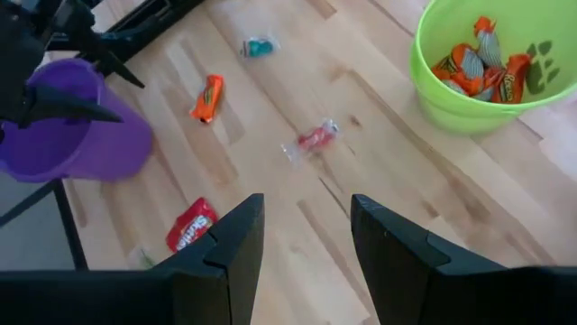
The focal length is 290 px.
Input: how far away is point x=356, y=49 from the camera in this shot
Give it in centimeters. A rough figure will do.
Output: approximately 43 centimeters
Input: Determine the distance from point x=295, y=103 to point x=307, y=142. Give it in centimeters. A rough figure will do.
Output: approximately 6 centimeters
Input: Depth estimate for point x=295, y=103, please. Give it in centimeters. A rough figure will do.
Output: approximately 43 centimeters
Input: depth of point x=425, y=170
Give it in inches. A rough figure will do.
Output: approximately 14 inches
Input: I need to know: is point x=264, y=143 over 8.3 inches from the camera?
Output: yes
